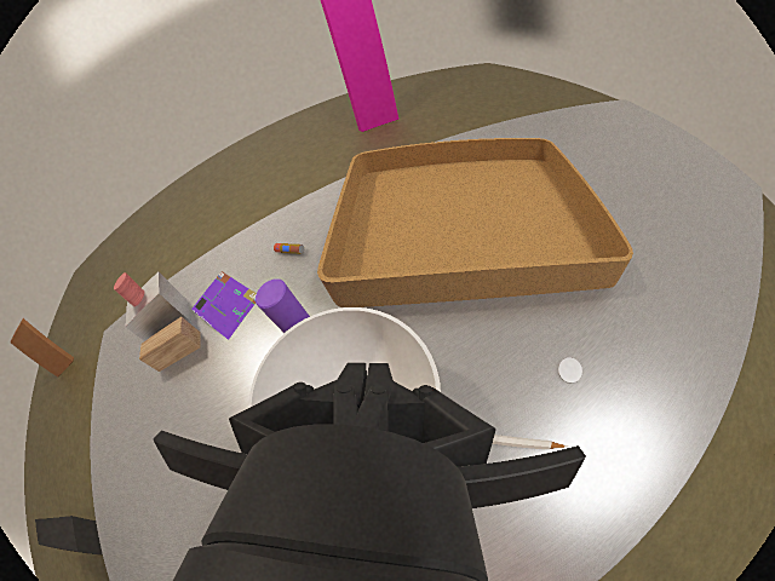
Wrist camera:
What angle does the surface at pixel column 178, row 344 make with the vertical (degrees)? 0
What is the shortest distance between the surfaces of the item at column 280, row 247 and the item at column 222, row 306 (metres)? 0.071
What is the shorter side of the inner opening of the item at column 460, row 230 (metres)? 0.284
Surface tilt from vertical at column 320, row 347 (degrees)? 26
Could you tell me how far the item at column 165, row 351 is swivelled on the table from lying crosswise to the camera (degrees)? 26
